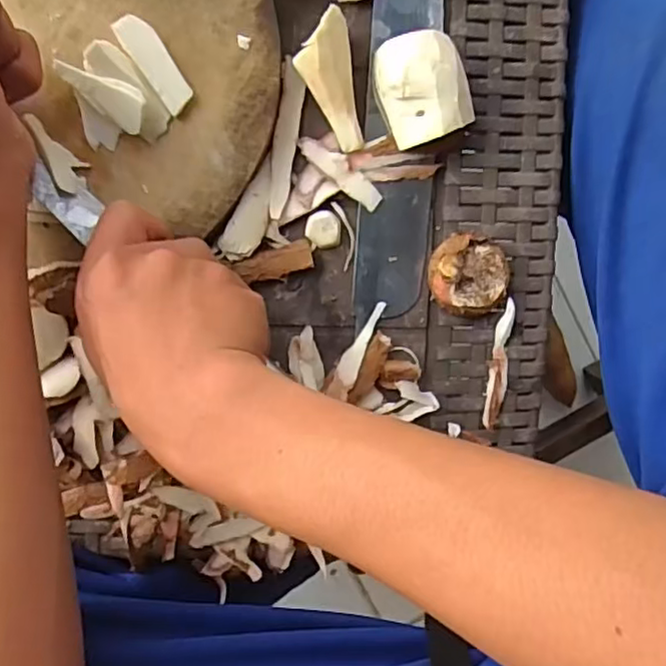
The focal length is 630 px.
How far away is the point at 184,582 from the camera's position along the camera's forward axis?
34.4 cm

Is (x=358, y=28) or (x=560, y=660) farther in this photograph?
(x=358, y=28)

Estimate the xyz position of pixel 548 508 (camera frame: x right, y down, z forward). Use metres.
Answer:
(0.061, 0.050, 0.176)

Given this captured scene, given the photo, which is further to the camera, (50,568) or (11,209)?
(11,209)

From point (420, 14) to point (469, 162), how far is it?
0.256ft

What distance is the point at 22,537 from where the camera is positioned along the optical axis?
0.235 m

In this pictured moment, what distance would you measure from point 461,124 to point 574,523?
0.204m

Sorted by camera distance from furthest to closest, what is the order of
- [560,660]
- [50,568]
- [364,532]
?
1. [50,568]
2. [364,532]
3. [560,660]

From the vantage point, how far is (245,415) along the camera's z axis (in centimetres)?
22.0

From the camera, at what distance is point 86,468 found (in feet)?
1.087

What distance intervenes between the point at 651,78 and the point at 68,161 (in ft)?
0.923

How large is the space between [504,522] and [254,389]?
3.79 inches

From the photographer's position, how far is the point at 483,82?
1.066 ft

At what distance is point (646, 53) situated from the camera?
30.1 centimetres

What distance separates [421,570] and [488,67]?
25.6 cm

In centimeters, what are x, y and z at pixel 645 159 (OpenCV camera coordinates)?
(15.0, -8.3, 30.1)

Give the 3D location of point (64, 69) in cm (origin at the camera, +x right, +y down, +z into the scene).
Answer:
(-12.4, -12.2, 29.2)

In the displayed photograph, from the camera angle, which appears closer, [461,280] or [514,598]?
[514,598]

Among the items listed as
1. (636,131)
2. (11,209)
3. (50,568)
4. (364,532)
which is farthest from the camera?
(636,131)

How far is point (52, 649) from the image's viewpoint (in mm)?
236

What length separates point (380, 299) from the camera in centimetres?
33.1

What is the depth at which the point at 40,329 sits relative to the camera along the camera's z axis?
31.5 centimetres

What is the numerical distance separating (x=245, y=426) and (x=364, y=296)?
0.132 meters
